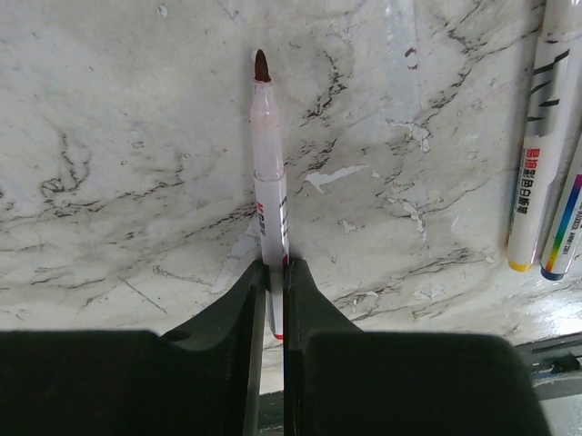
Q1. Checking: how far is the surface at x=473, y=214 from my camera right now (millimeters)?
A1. 137 mm or so.

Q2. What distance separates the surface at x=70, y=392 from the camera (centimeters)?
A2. About 3.0 cm.

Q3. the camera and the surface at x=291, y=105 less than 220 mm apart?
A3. yes

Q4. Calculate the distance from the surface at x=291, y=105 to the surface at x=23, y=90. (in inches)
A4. Roughly 2.7 in in a straight line.

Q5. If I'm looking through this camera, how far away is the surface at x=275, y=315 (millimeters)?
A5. Depth: 162 mm.

